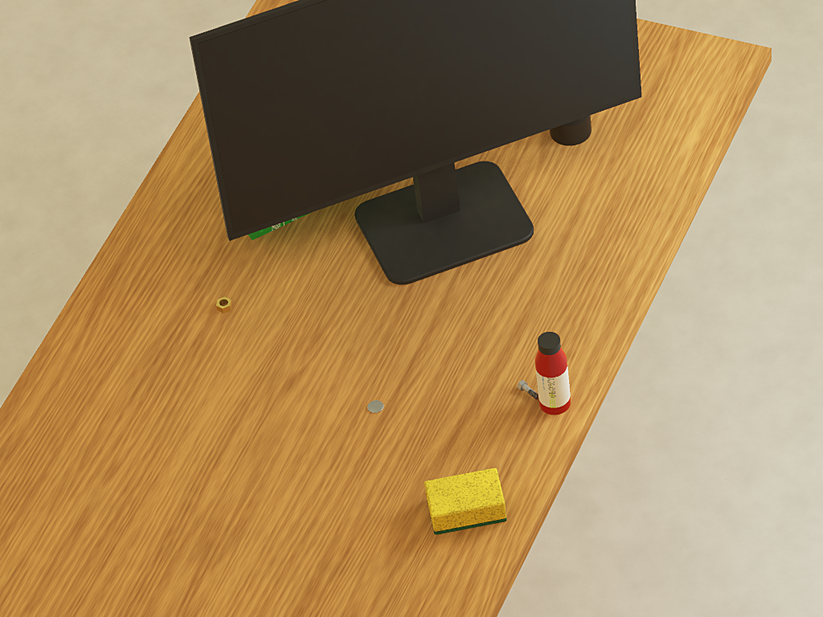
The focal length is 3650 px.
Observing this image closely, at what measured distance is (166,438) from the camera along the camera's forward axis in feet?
16.10

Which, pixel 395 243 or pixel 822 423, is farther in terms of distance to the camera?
pixel 822 423

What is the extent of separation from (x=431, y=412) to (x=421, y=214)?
13.62 inches

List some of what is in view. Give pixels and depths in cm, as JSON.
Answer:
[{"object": "bolt", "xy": [527, 389], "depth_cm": 489.2}, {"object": "nut", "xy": [223, 301], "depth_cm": 505.6}]

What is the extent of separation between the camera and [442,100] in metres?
4.94

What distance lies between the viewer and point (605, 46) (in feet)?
16.37

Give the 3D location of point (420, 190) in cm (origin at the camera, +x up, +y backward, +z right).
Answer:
(16.4, -506.4, 1.3)

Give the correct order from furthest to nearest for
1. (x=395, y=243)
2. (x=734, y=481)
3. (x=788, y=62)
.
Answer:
(x=788, y=62) > (x=734, y=481) > (x=395, y=243)

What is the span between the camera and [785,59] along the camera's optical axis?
20.466 ft

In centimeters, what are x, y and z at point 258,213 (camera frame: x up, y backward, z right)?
(12.9, -496.0, -20.8)

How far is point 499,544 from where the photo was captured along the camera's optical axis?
15.526 feet

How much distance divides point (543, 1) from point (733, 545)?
3.494ft

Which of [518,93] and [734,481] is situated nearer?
[518,93]

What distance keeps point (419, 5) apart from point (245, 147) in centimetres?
30.3

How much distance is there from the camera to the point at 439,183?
506.9 cm

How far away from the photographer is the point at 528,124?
5039mm

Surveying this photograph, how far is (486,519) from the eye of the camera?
15.568 feet

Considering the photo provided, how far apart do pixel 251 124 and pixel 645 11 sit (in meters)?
1.65
